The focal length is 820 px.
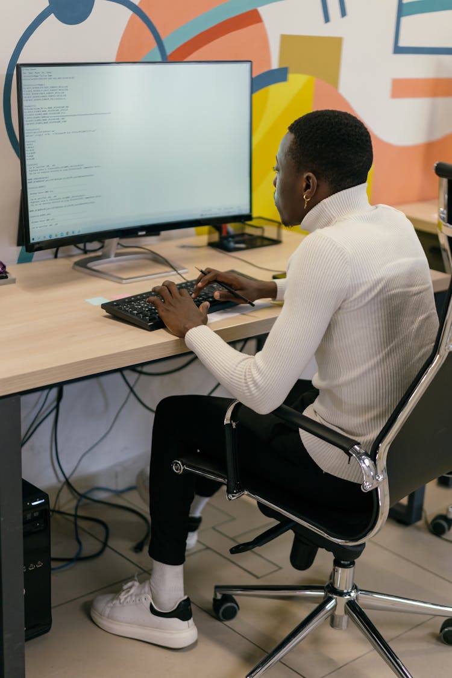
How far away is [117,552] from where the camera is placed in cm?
233

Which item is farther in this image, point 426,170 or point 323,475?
point 426,170

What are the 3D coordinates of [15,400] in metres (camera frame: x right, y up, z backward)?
(-0.38, -0.11, -1.50)

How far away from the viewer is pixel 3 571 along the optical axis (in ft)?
5.20

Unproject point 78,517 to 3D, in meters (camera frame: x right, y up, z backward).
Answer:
(-0.45, -0.55, -2.51)

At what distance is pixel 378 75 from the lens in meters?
2.94

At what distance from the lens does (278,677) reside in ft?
6.10

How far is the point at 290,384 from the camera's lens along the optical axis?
152 centimetres

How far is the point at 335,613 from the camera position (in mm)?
1938

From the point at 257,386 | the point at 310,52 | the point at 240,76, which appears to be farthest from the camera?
the point at 310,52

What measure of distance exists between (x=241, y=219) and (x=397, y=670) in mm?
1276

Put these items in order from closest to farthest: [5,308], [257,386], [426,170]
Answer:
[257,386] < [5,308] < [426,170]

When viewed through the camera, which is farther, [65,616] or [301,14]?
[301,14]

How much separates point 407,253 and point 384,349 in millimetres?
192

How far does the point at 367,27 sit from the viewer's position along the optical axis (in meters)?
2.83

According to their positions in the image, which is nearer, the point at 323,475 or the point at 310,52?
the point at 323,475

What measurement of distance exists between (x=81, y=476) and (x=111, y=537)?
0.85 feet

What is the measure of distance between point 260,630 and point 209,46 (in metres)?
1.65

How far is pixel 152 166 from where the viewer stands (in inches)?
85.3

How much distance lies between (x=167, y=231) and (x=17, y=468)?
1139mm

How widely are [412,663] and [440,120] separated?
2163 mm

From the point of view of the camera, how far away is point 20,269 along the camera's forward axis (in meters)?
2.15

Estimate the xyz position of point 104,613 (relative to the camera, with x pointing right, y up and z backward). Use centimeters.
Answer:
(-30, -67, -201)
